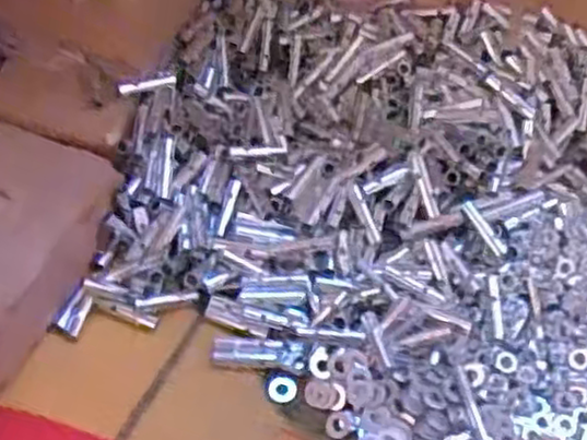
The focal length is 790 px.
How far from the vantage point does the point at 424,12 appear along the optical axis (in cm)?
64.9

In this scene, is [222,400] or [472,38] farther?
[472,38]

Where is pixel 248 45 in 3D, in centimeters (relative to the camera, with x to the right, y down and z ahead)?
(-3.6, -14.0, 65.5)

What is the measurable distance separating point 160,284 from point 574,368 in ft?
0.889

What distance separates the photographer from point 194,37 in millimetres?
626

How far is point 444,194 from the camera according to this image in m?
0.544

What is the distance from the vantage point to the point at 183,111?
580 mm

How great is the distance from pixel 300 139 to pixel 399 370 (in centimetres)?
20.9

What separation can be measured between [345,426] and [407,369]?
2.02 inches

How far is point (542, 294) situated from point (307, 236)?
0.524 ft

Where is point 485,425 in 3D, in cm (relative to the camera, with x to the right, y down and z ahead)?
(11.5, 12.3, 45.7)

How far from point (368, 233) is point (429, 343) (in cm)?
8.6

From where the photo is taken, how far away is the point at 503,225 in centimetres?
53.4

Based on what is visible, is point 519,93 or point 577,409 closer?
point 577,409

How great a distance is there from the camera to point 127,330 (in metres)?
0.517

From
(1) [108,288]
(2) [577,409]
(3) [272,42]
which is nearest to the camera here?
(2) [577,409]

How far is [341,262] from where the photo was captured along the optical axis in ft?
1.735

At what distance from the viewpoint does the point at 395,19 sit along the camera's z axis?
2.143ft

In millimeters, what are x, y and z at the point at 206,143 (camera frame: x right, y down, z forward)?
(-61, -53, 567)

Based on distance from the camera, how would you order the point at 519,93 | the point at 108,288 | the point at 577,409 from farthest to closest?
the point at 519,93, the point at 108,288, the point at 577,409

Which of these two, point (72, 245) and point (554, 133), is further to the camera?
point (554, 133)

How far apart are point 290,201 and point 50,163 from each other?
156 millimetres

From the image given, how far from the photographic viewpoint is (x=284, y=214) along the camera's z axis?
1.752 feet
